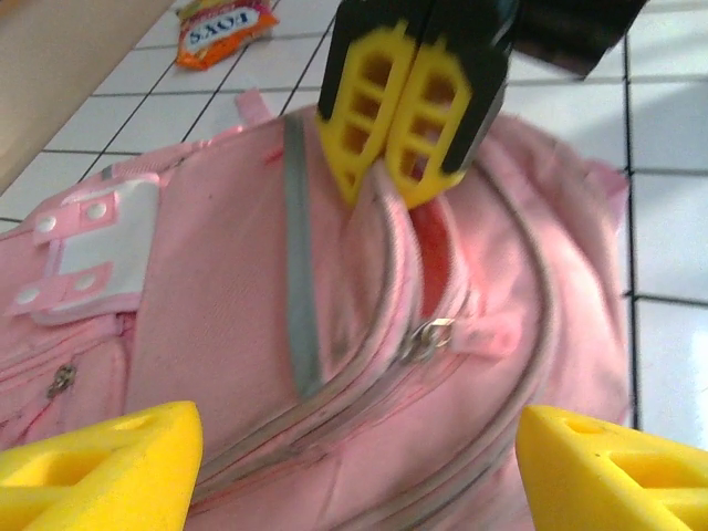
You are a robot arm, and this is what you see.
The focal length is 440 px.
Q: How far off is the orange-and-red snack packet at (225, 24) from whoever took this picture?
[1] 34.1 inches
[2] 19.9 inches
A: [2] 19.9 inches
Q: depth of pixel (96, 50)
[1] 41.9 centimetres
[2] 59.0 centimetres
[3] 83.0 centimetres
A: [2] 59.0 centimetres
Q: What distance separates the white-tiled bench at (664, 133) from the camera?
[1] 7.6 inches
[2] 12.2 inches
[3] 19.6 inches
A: [2] 12.2 inches
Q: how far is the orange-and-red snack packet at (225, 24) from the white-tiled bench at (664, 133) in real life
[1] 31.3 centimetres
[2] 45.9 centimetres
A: [2] 45.9 centimetres
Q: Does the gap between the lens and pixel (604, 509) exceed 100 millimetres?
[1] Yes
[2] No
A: [2] No
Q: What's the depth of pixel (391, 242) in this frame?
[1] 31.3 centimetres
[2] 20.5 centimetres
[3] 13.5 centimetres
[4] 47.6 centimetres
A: [3] 13.5 centimetres
